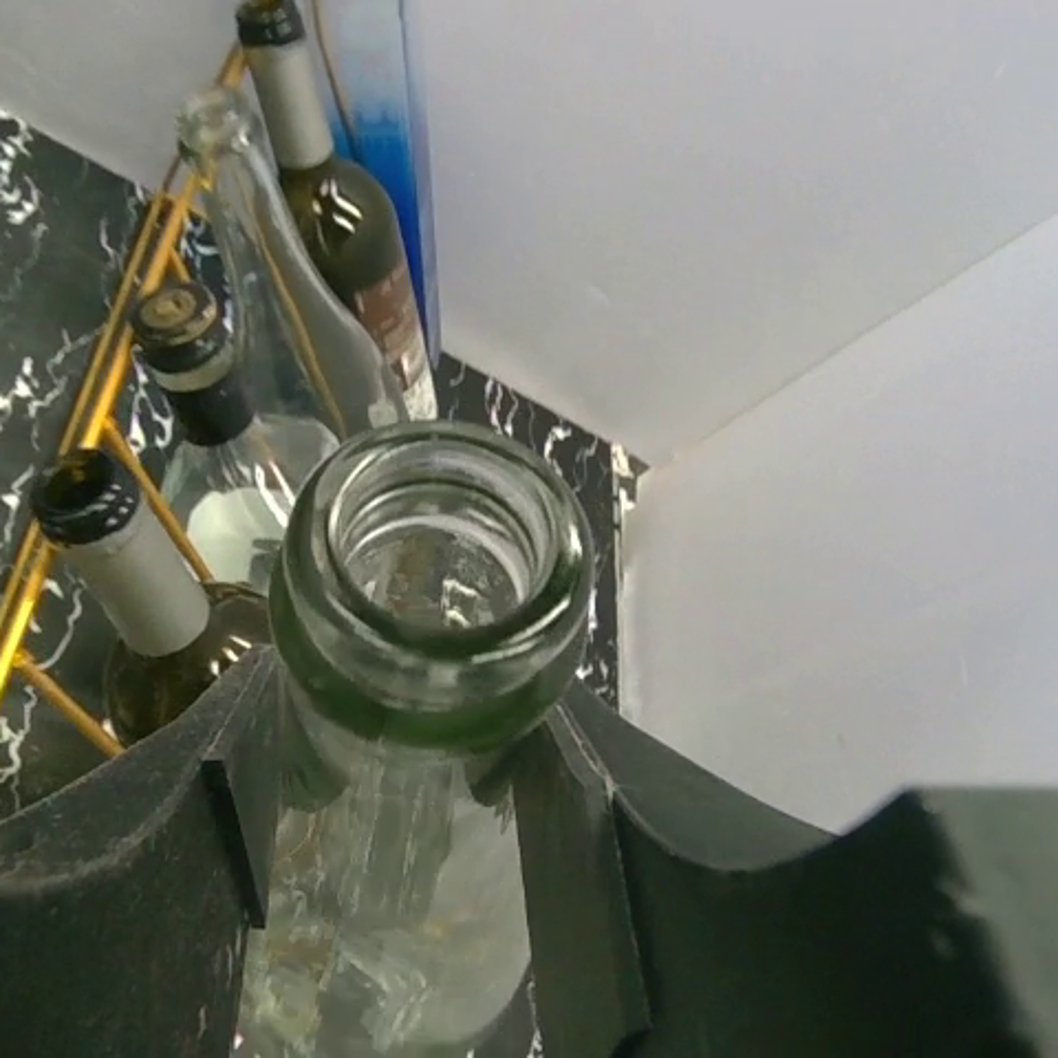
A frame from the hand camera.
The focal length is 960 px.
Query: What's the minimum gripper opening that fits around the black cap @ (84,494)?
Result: About 27 mm, judging by the image.
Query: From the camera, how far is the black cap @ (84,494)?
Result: It's 254 mm away.
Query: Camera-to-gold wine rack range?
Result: Looks like 341 mm.
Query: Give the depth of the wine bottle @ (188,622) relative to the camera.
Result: That's 298 mm.
